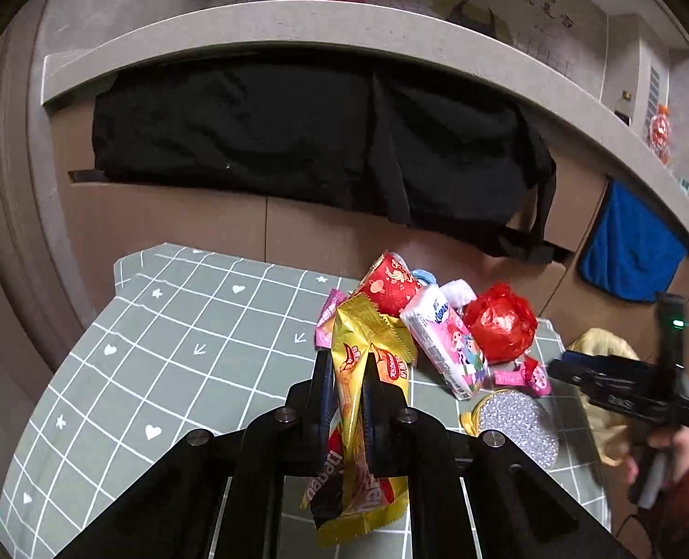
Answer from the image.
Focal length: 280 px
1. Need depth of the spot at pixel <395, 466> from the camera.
2.4 inches
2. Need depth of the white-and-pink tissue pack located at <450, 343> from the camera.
9.3 inches
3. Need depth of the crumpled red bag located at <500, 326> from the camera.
10.5 inches
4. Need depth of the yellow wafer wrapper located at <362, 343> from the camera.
4.4 inches
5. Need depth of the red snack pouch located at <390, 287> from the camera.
10.7 inches
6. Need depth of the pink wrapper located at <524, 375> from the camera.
10.4 inches
